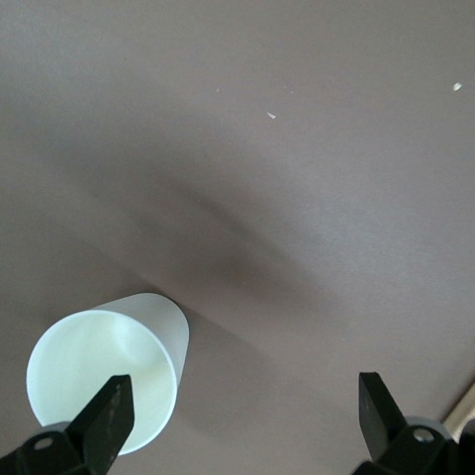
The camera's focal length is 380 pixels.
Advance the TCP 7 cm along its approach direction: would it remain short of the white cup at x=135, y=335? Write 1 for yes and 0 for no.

1

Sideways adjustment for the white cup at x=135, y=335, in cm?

Something like 8.2 cm to the left.

